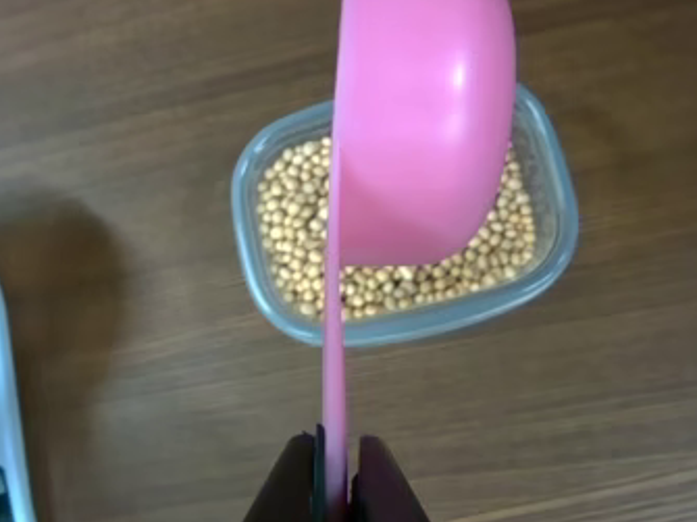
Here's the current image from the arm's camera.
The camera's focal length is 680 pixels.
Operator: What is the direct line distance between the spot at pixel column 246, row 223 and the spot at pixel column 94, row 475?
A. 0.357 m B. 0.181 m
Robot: B
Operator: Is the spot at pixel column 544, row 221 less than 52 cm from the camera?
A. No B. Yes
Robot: B
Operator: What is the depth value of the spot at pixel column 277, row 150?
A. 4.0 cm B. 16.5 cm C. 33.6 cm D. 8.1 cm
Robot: C
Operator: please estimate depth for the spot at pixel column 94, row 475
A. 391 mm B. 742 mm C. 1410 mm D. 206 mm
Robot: A
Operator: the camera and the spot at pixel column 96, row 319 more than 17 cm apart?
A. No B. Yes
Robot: B
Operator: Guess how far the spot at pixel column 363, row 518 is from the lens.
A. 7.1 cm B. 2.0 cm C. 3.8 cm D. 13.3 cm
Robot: A
